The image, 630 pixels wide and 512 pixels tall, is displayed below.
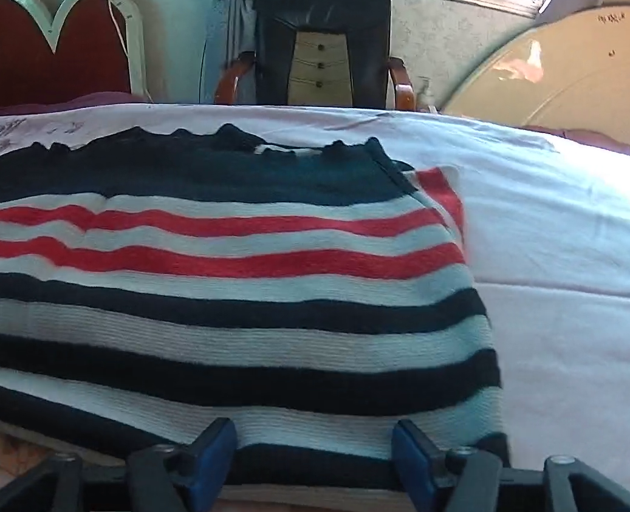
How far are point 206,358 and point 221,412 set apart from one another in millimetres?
24

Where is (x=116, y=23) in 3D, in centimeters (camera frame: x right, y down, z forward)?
(-75.8, -93.5, 148.3)

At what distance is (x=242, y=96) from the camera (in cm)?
150.2

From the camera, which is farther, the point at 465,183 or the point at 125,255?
the point at 465,183

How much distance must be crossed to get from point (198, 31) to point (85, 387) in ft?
5.667

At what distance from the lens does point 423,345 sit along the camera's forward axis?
17.8cm

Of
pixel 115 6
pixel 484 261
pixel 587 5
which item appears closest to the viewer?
pixel 484 261

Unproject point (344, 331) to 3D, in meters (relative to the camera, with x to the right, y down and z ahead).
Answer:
(0.012, 0.031, 0.185)

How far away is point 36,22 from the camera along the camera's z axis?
1462 millimetres

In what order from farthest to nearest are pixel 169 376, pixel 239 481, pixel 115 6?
pixel 115 6
pixel 169 376
pixel 239 481

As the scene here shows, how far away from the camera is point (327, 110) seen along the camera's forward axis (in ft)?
1.559

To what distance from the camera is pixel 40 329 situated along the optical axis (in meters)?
0.177

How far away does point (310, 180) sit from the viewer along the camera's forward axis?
307 mm

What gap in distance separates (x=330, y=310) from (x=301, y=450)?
0.066 m

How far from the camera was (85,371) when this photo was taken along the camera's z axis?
0.551 ft

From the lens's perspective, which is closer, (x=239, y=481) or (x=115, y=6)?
(x=239, y=481)

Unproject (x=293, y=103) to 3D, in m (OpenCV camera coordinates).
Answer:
(-0.074, -0.535, 1.521)

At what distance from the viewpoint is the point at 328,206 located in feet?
0.894

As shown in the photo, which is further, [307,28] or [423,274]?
[307,28]

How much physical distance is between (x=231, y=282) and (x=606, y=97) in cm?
181.5

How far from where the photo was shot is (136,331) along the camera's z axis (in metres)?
0.179

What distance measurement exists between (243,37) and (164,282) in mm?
1481

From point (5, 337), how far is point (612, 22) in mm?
1902
